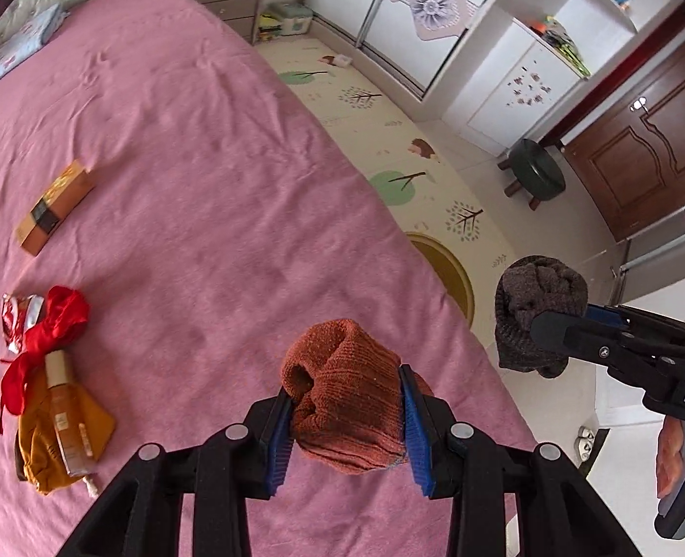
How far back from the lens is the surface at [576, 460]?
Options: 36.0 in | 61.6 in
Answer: 36.0 in
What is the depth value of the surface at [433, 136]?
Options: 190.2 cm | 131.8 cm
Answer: 131.8 cm
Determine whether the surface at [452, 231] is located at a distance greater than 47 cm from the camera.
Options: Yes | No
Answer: Yes
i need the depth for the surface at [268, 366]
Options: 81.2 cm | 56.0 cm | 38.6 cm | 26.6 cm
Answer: 26.6 cm
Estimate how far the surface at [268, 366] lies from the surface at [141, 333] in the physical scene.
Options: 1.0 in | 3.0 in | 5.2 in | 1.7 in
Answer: 5.2 in
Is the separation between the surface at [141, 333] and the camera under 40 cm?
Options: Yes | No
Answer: Yes
